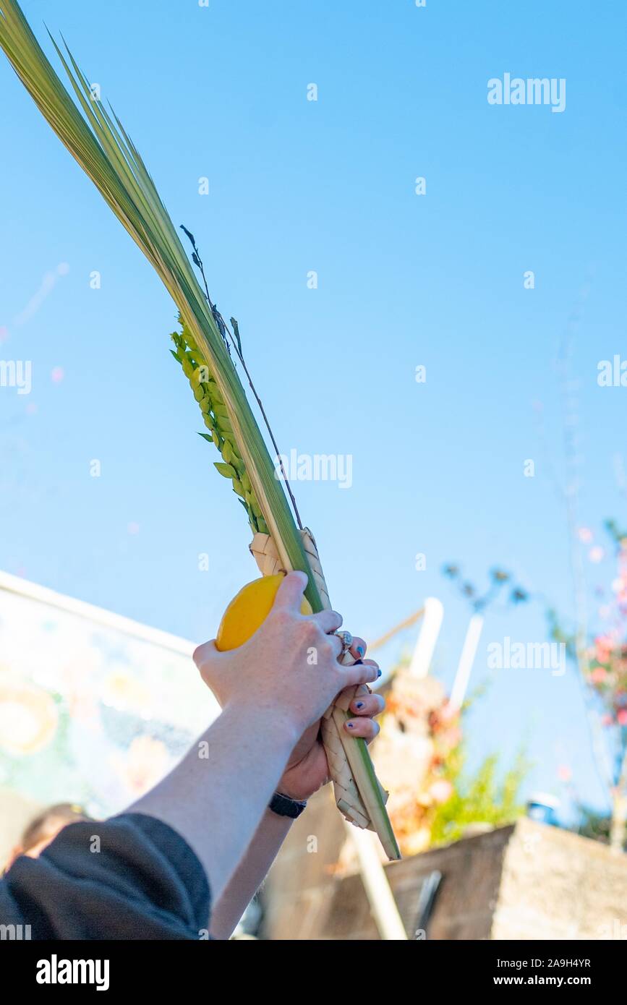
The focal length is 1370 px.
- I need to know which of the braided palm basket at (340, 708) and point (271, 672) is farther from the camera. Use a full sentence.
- Looking at the braided palm basket at (340, 708) and point (271, 672), the one further back is the braided palm basket at (340, 708).
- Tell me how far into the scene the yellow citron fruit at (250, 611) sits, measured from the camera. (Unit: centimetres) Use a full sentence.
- The distance between the lens and the yellow citron fruit at (250, 611) is 102 centimetres.
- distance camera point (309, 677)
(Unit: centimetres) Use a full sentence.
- Point (309, 677) appears at a camera distance of 93 centimetres.
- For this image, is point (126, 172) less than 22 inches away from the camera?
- no
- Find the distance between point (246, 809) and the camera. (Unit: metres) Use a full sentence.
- From the viewpoint of this photo, point (246, 809) is 0.83 metres away.
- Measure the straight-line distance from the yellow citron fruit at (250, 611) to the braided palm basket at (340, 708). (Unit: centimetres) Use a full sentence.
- The 3D distance between the yellow citron fruit at (250, 611) and the braided palm basket at (340, 708) comes to 13 centimetres.
